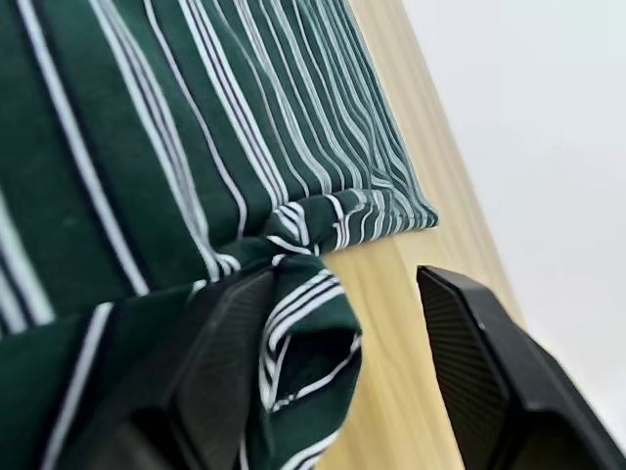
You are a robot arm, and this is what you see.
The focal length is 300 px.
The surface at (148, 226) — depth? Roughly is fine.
That's 9 cm.
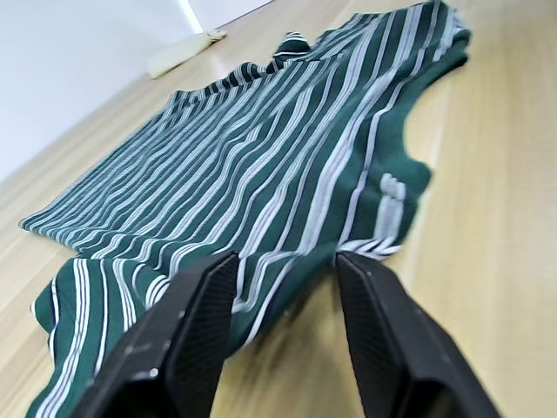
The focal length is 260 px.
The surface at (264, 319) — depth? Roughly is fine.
That's 11 cm.
